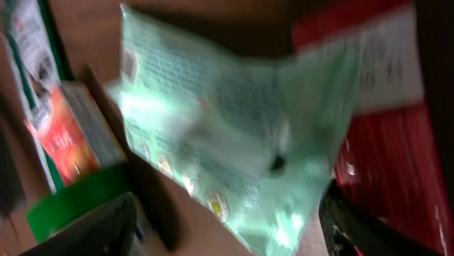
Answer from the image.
How far away is the packet at (68, 126) from the hand's fingertips?
A. 139 mm
B. 80 mm
A.
